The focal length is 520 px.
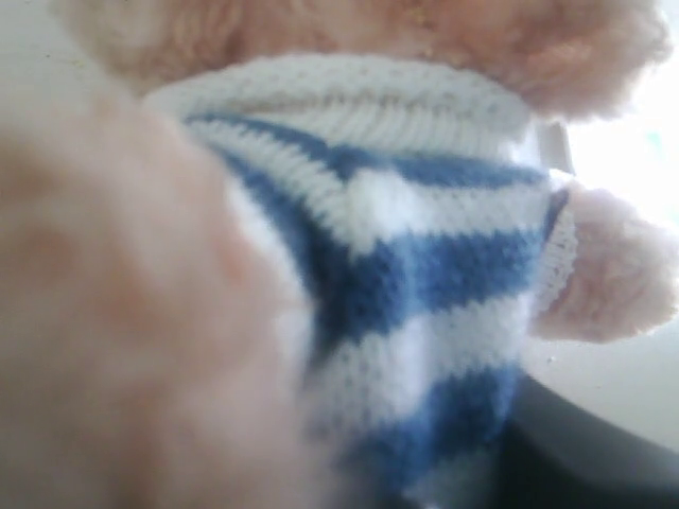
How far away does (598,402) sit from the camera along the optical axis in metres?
0.34

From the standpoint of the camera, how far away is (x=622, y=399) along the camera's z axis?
0.36 m

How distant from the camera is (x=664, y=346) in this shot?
415 mm

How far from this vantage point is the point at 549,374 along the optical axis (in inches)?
12.77

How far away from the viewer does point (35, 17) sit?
22.5 centimetres

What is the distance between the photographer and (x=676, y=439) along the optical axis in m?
0.38

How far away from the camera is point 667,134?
0.59 meters

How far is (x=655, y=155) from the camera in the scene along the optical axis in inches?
21.82
